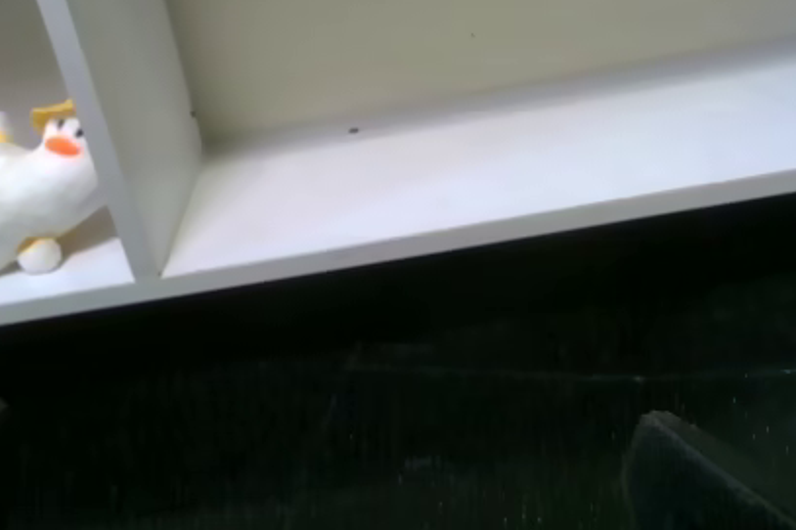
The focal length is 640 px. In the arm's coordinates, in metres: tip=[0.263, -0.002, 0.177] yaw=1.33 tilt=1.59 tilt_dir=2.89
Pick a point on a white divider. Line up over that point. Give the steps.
White divider: pixel (102, 57)
Spot straight below the gripper: below the picture
Error right in the picture ≈ -0.101 m
Error up in the picture ≈ 0.218 m
Picture right, in the arm's axes = (cos(yaw), sin(yaw)) = (cos(1.33), sin(1.33)) = (0.238, 0.971)
Picture up, in the arm's axes = (-sin(yaw), cos(yaw)) = (-0.971, 0.238)
Move = error right * picture right + error up * picture up = -0.101 * (0.238, 0.971) + 0.218 * (-0.971, 0.238) = (-0.236, -0.046) m
New position = tip + move = (0.263, -0.002) + (-0.236, -0.046) = (0.027, -0.048) m
Length of the move = sqrt((-0.236)^2 + (-0.046)^2) = 0.240 m
Already lined up (within 0.02 m)? 0.240 >= 0.02, so no
